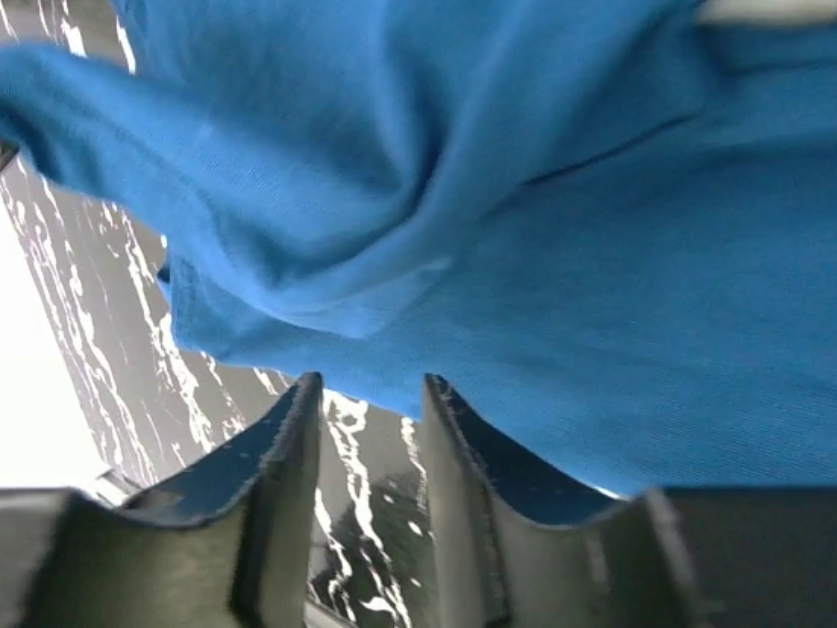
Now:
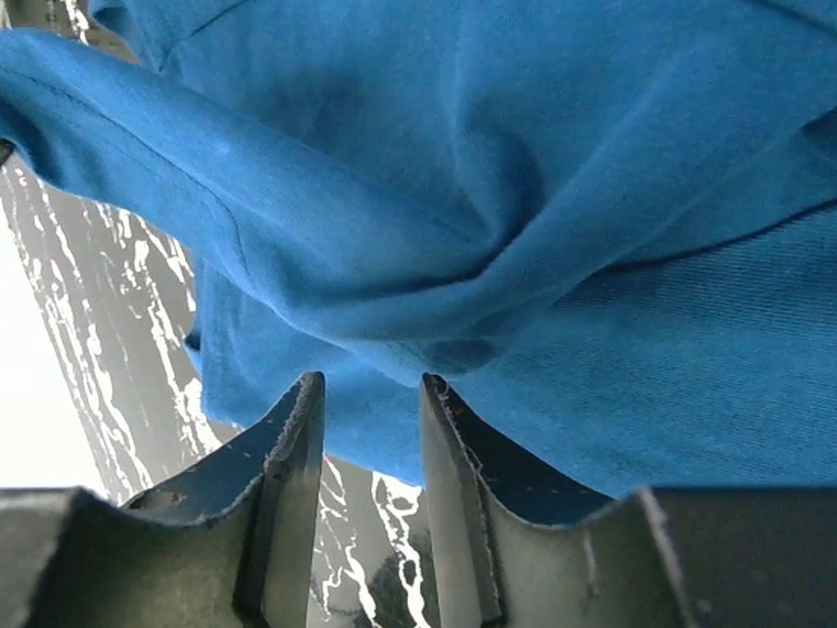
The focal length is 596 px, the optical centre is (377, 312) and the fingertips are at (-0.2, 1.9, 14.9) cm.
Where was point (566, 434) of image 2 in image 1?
[479, 341]
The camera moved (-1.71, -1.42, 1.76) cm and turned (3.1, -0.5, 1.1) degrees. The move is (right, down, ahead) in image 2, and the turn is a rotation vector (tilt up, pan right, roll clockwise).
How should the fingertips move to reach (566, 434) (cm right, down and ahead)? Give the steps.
Match in image 1: (479, 341)
Lens distortion: small
With the camera's turn undone = (479, 341) rotated by (-3.1, 0.5, -1.1) degrees = (486, 371)
Parallax in x = 486 - 566 = -80 px
Pixels from centre = 486 - 377 = 109 px
Depth = (focal length × move right - pixels from centre × move ahead) / parallax = (596 × (-1.71) - 109 × 1.76) / (-80) = (-1019.16 - 191.84) / (-80) = -1211 / (-80) = 15.1 cm
Right of the camera = (x - centre x) × depth / focal length = (566 - 377) × 15.1 / 596 = 4.8 cm
Down from the camera = (y - centre y) × depth / focal length = (434 - 312) × 15.1 / 596 = 3.1 cm
Offset = (right, down, depth) - fingertips = (4.8, 3.1, 15.1) - (-0.2, 1.9, 14.9) = (5.0, 1.2, 0.2) cm
Between the fingers? maybe
